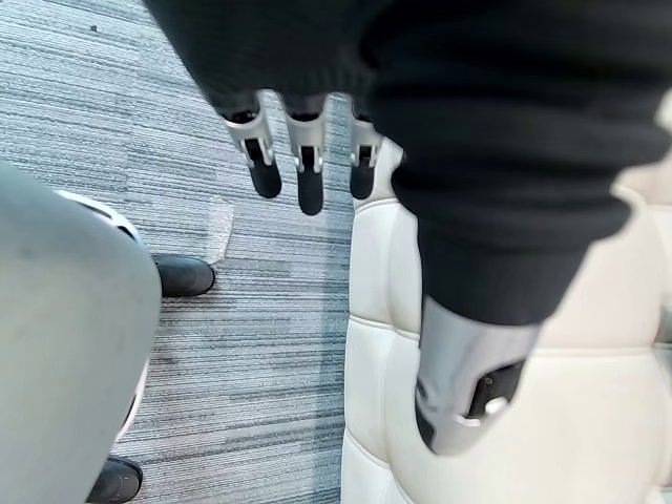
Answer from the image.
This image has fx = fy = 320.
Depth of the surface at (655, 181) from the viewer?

about 40.6 cm

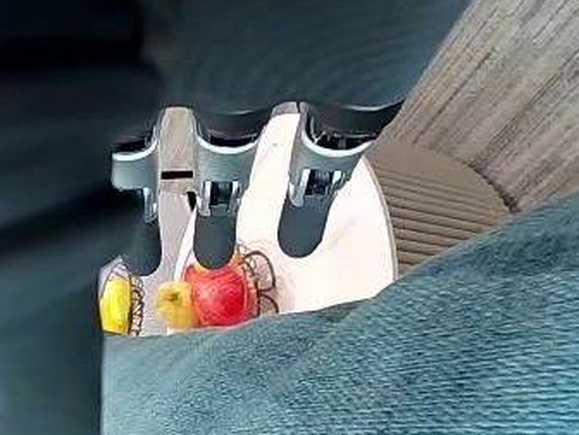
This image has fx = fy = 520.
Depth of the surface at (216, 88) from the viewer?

about 8.1 cm

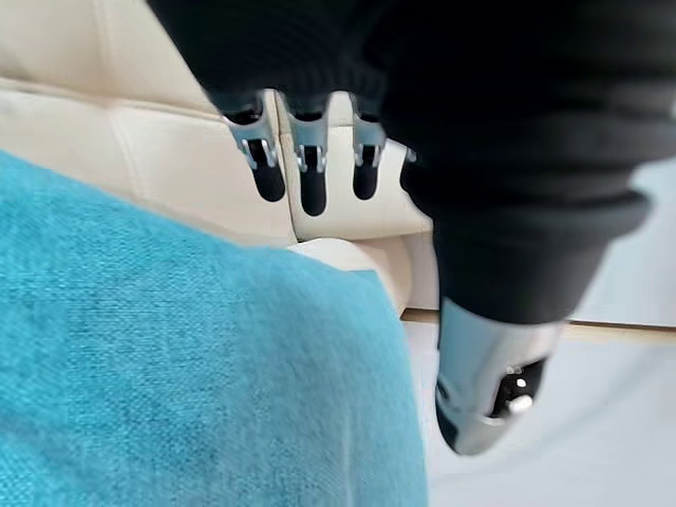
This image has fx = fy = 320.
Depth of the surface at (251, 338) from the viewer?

about 14.8 cm

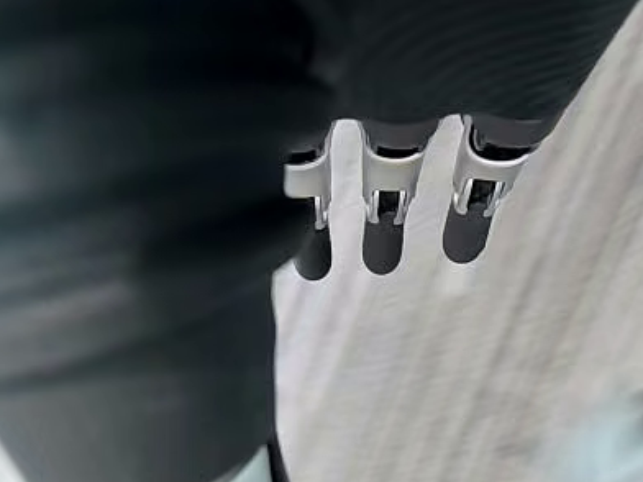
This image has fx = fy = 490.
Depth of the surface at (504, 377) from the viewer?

about 50.0 cm

